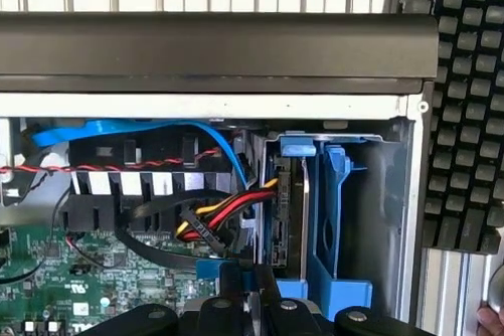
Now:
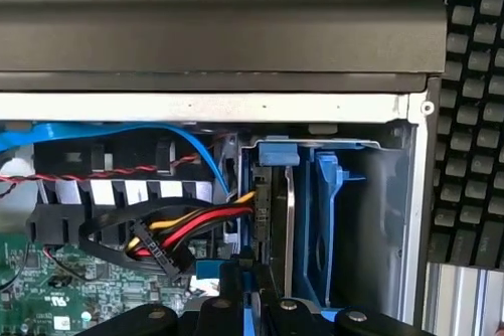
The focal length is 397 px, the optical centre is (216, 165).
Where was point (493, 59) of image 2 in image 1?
[474, 64]
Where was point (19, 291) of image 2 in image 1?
[40, 279]
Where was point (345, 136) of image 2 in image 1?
[351, 131]
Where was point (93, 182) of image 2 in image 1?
[122, 174]
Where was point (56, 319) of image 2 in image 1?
[76, 305]
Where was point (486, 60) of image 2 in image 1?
[468, 65]
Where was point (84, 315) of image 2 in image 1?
[102, 300]
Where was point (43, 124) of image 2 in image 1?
[94, 120]
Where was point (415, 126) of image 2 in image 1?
[413, 122]
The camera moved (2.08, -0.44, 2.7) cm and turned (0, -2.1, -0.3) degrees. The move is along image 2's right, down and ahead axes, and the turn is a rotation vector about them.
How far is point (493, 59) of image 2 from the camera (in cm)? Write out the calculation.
Same point in image 1: (474, 64)
Lens distortion: small
Without the rotation = (474, 64) rotated by (0, 2.1, 0.3) degrees = (496, 63)
Disparity in y = 63 - 59 = 4 px, too small to triangulate
Depth ≈ 28.1 cm
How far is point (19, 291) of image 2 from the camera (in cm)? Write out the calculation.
Same point in image 1: (40, 279)
Lens distortion: small
Without the rotation = (40, 279) rotated by (0, 2.1, 0.3) degrees = (57, 276)
Disparity in x = 57 - 19 = 38 px
Pixels from centre = 57 - 216 = -159 px
Depth = (focal length * move right - pixels from centre * move ahead) / disparity = (397 * 2.08 - (-159) * 2.7) / 38 = (825.76 - (-429.3)) / 38 = 1255.06 / 38 = 33.0 cm
